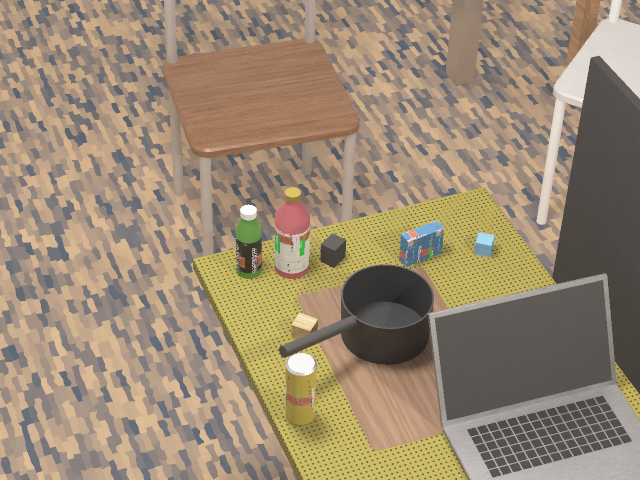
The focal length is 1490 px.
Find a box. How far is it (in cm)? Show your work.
Pixel: (421, 243)
Edges: (399, 251), (443, 235)
Size in the image = √((443 − 399)² + (251 − 235)²) = 47 px
Physical size ≈ 9.3 cm
Depth = focal length × physical size / size in the image = 1490 × 9.3 / 47 = 294.8 cm
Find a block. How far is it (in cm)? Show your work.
Pixel: (303, 326)
Edges: (291, 326), (317, 326)
Size in the image = 317 − 291 = 26 px
Physical size ≈ 4.8 cm
Depth = focal length × physical size / size in the image = 1490 × 4.8 / 26 = 275.1 cm
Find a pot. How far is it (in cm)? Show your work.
Pixel: (380, 308)
Edges: (354, 354), (360, 269)
Size in the image = √((360 − 354)² + (354 − 269)²) = 85 px
Physical size ≈ 16.2 cm
Depth = focal length × physical size / size in the image = 1490 × 16.2 / 85 = 284.0 cm
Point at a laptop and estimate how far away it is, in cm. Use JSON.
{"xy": [535, 386], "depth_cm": 262.2}
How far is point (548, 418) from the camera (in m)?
2.60
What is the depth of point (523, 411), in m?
2.62
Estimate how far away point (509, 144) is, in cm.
446.8
